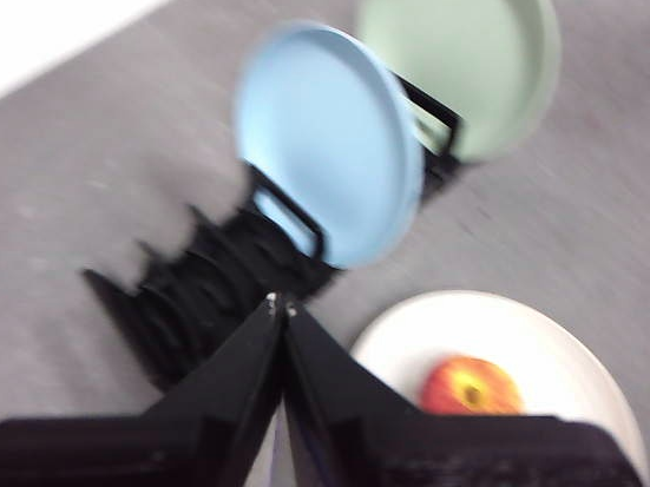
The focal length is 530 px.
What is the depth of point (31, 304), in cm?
52.2
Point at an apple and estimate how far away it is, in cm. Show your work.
Location: (471, 386)
Opposite edges: (424, 383), (517, 386)
Size in the image = sqrt((517 - 424)^2 + (386 - 383)^2) = 93 px
Physical size ≈ 6.0 cm
Depth = focal length * physical size / size in the image = 530 * 6.0 / 93 = 34.2 cm
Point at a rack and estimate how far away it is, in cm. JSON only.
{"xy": [202, 287], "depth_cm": 48.6}
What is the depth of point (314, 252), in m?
0.466
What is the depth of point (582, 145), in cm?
53.6
